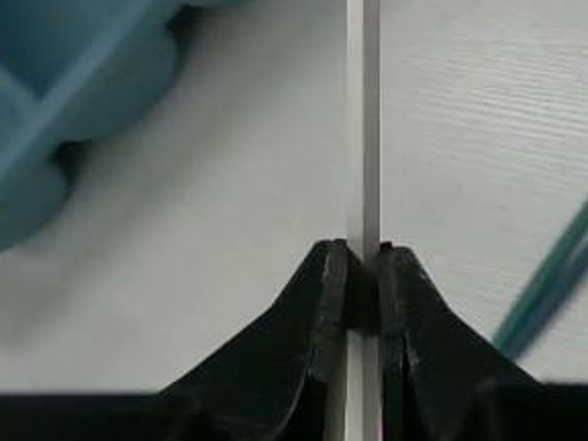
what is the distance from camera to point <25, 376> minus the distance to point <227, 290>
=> approximately 9.1 cm
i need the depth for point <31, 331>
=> approximately 57.9 cm
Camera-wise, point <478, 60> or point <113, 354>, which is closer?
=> point <478, 60>
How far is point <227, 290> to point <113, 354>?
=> approximately 9.8 cm
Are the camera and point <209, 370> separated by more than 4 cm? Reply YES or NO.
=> YES
